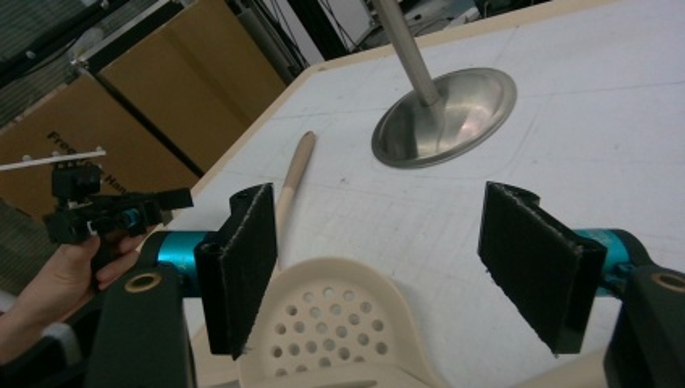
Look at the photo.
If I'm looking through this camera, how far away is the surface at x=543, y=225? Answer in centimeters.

Its depth is about 7.3 centimeters.

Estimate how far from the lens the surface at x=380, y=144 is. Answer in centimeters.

The surface at x=380, y=144 sits about 36.5 centimeters away.

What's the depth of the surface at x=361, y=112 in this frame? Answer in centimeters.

Maybe 44.9 centimeters.

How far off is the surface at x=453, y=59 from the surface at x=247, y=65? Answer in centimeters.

188.3 centimeters or so.

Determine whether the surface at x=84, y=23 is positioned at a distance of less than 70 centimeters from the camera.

No

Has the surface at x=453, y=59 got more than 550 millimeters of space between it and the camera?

No

